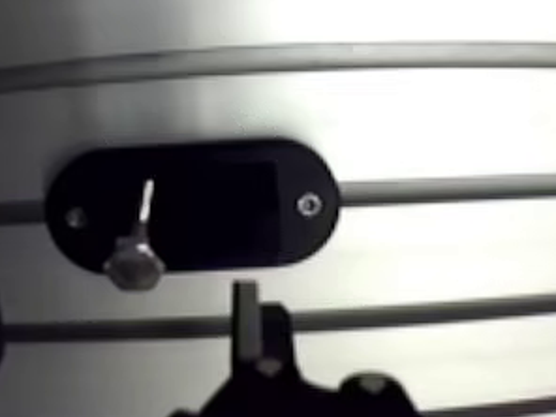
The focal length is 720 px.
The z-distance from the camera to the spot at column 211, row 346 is 10.9 in.
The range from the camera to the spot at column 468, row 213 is 10.5 in.
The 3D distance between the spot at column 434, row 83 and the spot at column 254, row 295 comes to 4.9 in.
